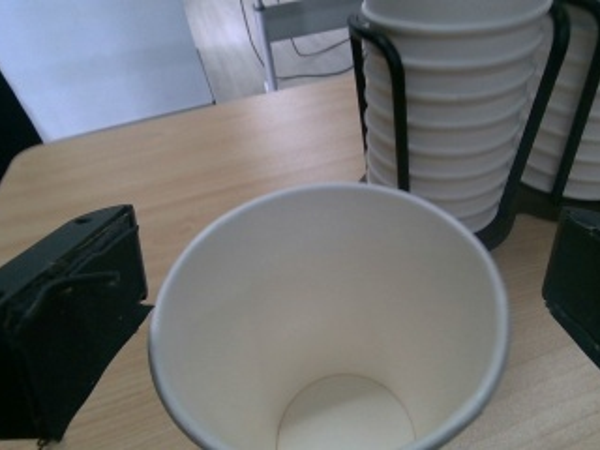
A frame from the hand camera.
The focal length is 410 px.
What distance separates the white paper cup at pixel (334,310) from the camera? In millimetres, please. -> 137 mm.
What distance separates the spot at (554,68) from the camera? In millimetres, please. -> 185 mm.
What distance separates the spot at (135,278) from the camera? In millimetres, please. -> 84 mm.
